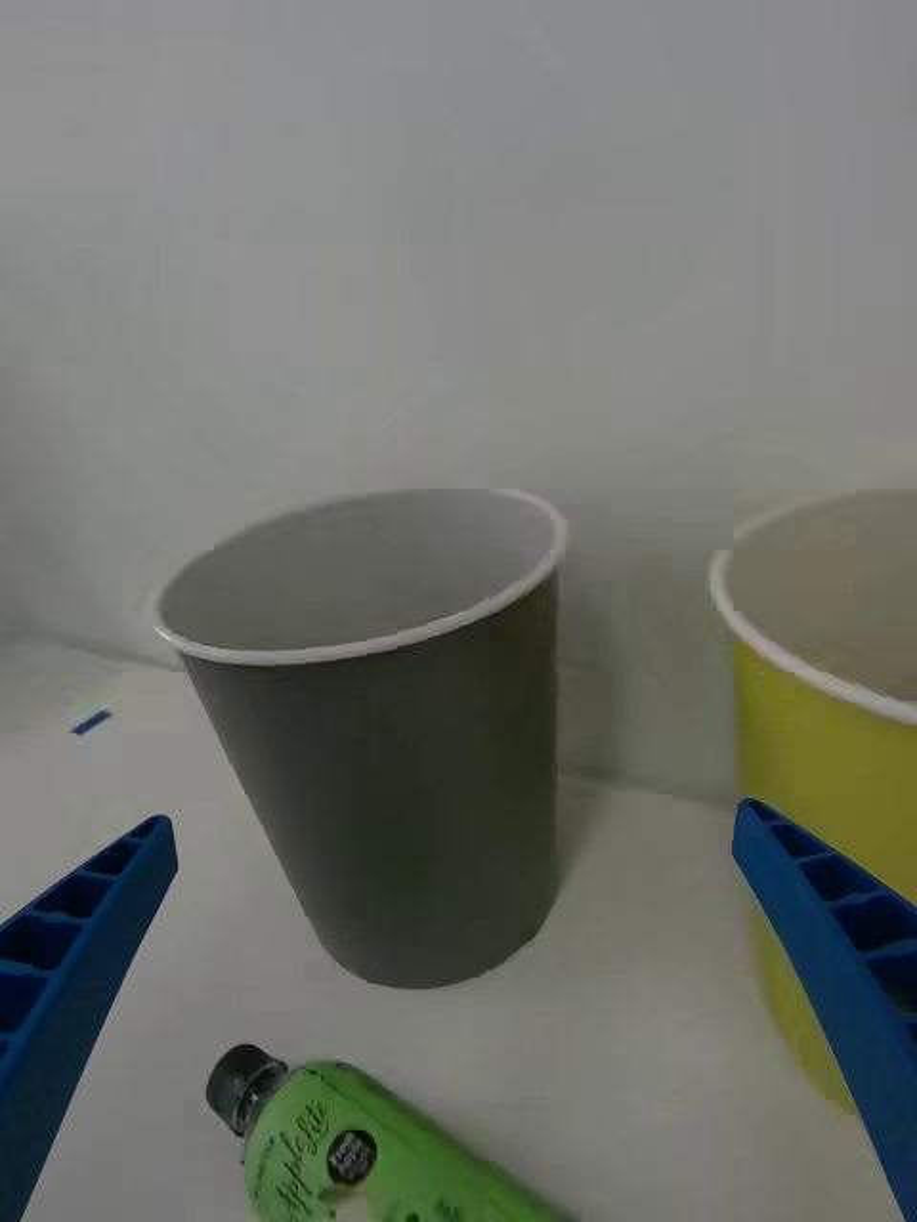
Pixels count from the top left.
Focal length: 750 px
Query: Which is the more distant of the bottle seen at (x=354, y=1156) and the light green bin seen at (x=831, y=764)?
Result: the bottle
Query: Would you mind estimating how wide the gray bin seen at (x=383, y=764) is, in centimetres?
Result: 16.8 cm
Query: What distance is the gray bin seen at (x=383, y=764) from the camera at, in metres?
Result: 0.322 m
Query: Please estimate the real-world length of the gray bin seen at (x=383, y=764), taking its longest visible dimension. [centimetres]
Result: 27.8 cm
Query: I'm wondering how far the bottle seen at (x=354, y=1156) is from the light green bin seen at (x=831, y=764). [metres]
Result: 0.224 m
